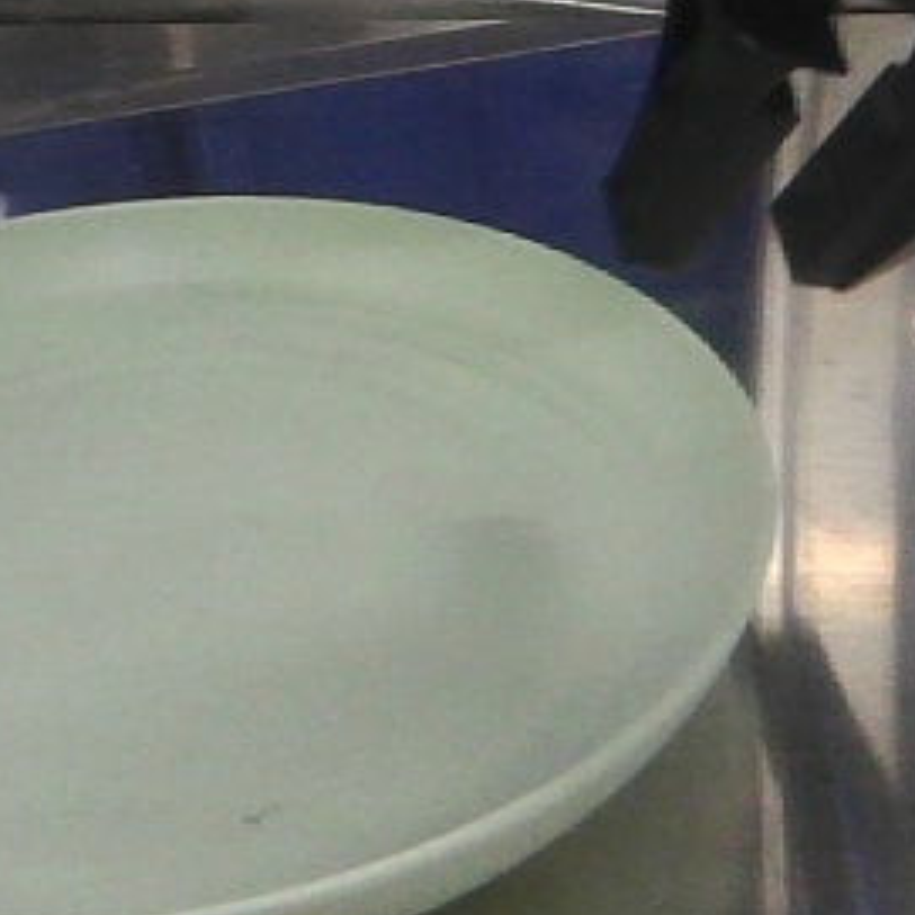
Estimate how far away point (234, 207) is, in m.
0.400
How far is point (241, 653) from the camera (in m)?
0.283
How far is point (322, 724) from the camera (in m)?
0.269
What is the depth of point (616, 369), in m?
0.350
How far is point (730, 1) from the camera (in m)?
0.258
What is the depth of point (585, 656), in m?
0.283
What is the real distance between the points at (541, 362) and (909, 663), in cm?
10.7
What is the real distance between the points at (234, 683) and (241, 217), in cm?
14.8
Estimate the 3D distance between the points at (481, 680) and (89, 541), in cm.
8.3
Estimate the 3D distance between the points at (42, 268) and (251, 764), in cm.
16.4
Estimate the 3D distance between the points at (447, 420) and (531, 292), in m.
0.036
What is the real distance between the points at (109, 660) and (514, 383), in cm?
11.7
